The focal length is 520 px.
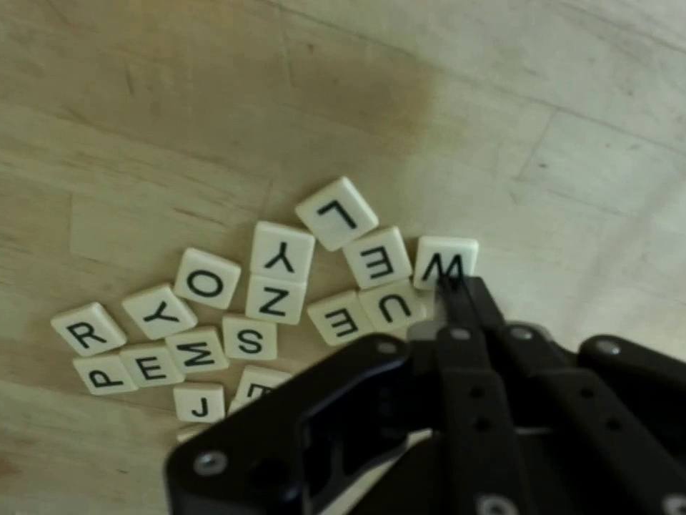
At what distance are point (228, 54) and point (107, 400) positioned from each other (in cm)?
14.9

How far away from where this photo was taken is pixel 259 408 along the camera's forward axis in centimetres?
10.0

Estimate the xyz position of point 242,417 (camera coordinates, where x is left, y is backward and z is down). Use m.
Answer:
(0.018, -0.097, 0.029)

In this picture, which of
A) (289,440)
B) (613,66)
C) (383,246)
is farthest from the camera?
(383,246)

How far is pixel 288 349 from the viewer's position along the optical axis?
194mm

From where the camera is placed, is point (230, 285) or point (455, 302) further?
point (230, 285)

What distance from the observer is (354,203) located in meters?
0.16

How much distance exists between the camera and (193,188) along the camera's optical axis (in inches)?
6.26

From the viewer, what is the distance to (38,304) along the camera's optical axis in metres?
0.19

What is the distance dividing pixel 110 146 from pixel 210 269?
46 millimetres

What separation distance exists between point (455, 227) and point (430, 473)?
0.09 metres

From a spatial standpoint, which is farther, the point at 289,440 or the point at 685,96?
the point at 685,96

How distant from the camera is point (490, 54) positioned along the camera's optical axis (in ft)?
0.44

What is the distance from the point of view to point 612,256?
0.554 feet

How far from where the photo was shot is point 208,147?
15.2 cm

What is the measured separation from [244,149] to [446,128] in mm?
58

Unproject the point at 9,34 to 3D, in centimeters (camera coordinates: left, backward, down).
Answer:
(8.4, -13.7, -5.7)

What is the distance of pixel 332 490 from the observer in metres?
0.11

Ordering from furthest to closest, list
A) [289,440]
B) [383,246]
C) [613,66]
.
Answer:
[383,246]
[613,66]
[289,440]

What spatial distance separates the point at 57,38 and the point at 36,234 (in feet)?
0.21

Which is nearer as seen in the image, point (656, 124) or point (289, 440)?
point (289, 440)

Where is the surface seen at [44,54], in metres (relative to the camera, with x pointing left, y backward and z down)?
(0.077, -0.139, -0.053)
